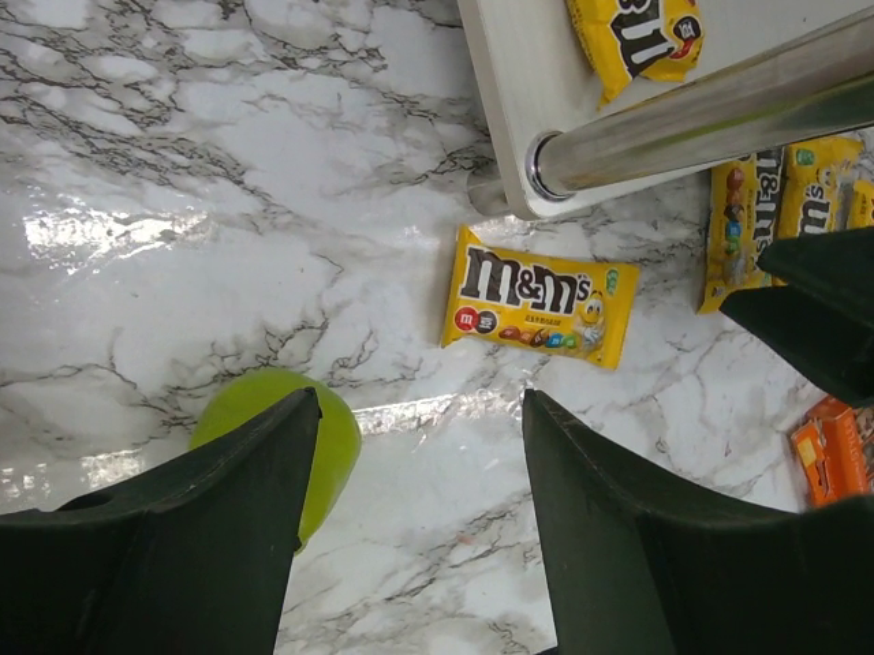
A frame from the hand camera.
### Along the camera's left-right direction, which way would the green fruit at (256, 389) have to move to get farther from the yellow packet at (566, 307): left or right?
left

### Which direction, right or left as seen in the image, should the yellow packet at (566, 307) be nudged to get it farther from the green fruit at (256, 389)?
right

